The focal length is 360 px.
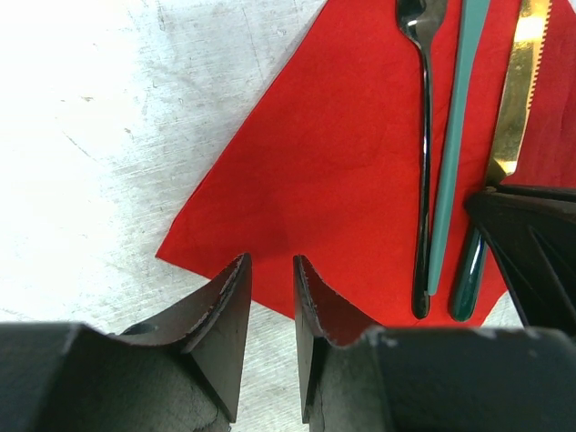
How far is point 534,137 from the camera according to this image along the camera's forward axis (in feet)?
0.624

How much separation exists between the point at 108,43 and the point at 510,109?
182 millimetres

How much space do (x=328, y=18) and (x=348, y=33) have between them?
10 millimetres

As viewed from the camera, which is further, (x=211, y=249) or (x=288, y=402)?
(x=288, y=402)

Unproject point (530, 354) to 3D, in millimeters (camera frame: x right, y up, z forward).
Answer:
(22, -12, 31)

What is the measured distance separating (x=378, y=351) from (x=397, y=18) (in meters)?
0.152

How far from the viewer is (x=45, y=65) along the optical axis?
11.9 cm

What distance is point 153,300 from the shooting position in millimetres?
164

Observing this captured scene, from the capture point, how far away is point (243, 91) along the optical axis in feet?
0.462

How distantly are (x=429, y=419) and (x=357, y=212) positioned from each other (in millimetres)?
151

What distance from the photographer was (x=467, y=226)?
0.661 feet

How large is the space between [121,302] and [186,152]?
0.247ft

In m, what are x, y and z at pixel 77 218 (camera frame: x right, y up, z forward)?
(-0.084, -0.001, 0.141)

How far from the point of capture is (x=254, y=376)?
0.658 feet

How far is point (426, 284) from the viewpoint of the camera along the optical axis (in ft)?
0.672

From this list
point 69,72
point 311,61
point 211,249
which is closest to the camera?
point 69,72

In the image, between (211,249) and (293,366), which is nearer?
(211,249)

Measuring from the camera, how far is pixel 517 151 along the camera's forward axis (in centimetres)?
18.8

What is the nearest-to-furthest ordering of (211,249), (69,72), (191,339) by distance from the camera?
(191,339) < (69,72) < (211,249)

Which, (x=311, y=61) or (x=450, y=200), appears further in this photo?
(x=450, y=200)

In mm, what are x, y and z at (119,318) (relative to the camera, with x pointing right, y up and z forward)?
(-78, -47, 163)

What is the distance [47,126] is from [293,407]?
0.200 metres

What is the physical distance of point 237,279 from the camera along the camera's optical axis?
112mm
